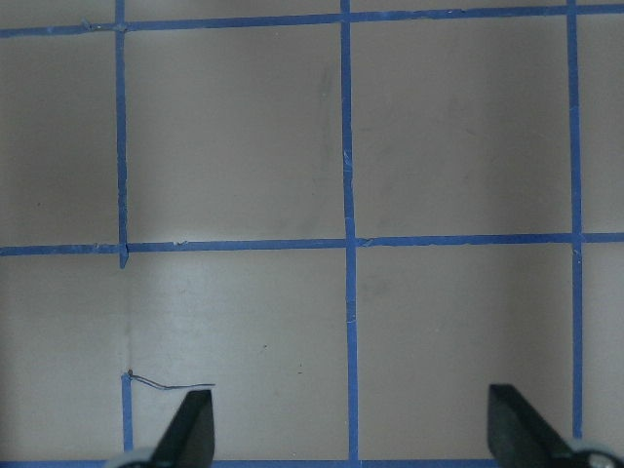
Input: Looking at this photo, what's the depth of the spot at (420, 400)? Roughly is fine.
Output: Roughly 19 in from the viewpoint.
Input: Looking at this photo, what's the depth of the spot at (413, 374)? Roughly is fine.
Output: Roughly 19 in from the viewpoint.
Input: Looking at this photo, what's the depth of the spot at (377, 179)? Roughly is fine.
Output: Roughly 19 in from the viewpoint.
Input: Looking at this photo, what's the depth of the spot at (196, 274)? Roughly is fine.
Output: Roughly 19 in from the viewpoint.
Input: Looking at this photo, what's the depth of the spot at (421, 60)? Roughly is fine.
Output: Roughly 19 in from the viewpoint.
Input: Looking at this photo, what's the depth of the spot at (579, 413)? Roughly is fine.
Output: Roughly 19 in from the viewpoint.
